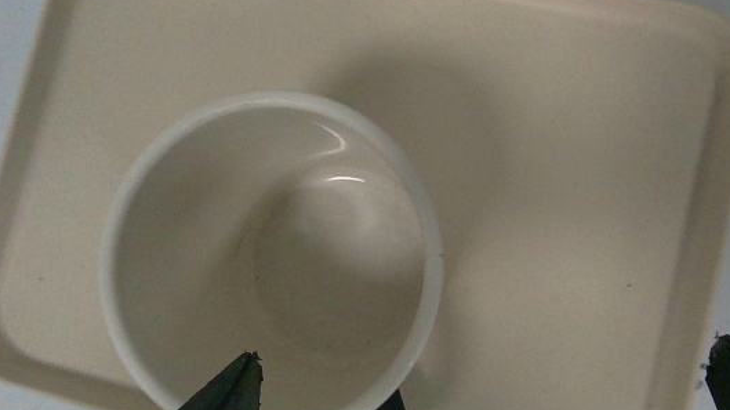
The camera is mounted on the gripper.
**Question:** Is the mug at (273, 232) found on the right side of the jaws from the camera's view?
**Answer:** No

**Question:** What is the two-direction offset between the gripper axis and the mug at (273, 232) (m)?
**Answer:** 0.069 left, 0.048 down

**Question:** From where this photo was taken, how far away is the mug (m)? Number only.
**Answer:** 0.234

